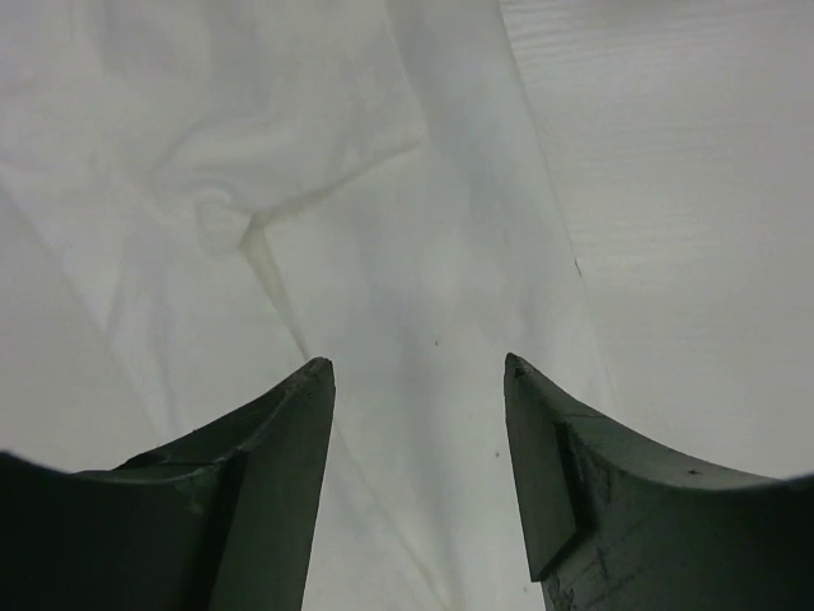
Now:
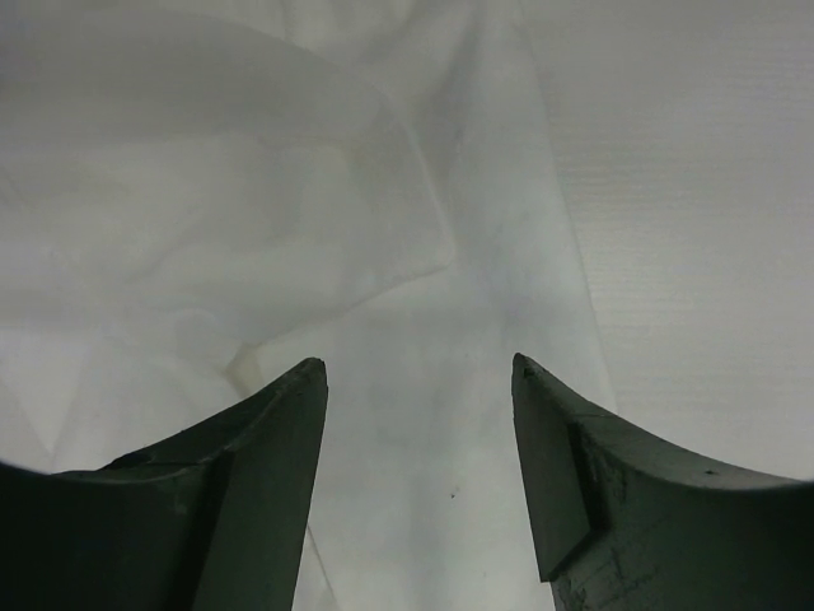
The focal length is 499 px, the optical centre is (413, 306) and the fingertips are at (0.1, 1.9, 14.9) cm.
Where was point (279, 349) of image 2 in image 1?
[282, 226]
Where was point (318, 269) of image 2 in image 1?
[311, 151]
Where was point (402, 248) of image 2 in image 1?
[381, 125]
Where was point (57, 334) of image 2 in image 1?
[101, 222]
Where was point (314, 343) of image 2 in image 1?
[313, 223]
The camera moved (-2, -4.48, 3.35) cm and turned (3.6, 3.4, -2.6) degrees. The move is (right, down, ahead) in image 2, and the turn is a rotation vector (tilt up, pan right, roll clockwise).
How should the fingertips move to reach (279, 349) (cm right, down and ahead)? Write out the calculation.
In image 1: (282, 226)
Lens distortion: small
Without the rotation = (282, 226) rotated by (-3.6, -3.4, 2.6) degrees = (254, 250)
Parallax in y = 250 − 349 = -99 px
Pixels from centre = 250 − 306 = -56 px
Depth = (focal length × move down − pixels from centre × move ahead) ÷ parallax = (499 × (-4.48) − (-56) × 3.35) ÷ (-99) = (-2235.52 − (-187.6)) ÷ (-99) = -2047.92 ÷ (-99) = 20.7 cm
Right of the camera = (x − centre x) × depth ÷ focal length = (279 − 413) × 20.7 ÷ 499 = -5.6 cm
Down from the camera = (y − centre y) × depth ÷ focal length = (349 − 306) × 20.7 ÷ 499 = 1.8 cm
From the fingertips = (right, down, depth) − fingertips = (-5.6, 1.8, 20.7) − (0.1, 1.9, 14.9) = (-5.7, -0.1, 5.8) cm
Is that point where the fingertips would close? no
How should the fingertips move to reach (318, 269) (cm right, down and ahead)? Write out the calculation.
In image 1: (311, 151)
Lens distortion: small
Without the rotation = (311, 151) rotated by (-3.6, -3.4, 2.6) degrees = (288, 178)
Parallax in y = 178 − 269 = -91 px
Pixels from centre = 178 − 306 = -128 px
Depth = (focal length × move down − pixels from centre × move ahead) ÷ parallax = (499 × (-4.48) − (-128) × 3.35) ÷ (-91) = (-2235.52 − (-428.8)) ÷ (-91) = -1806.72 ÷ (-91) = 19.9 cm
Right of the camera = (x − centre x) × depth ÷ focal length = (318 − 413) × 19.9 ÷ 499 = -3.8 cm
Down from the camera = (y − centre y) × depth ÷ focal length = (269 − 306) × 19.9 ÷ 499 = -1.5 cm
From the fingertips = (right, down, depth) − fingertips = (-3.8, -1.5, 19.9) − (0.1, 1.9, 14.9) = (-3.9, -3.4, 5.0) cm
Is that point where the fingertips would close? no
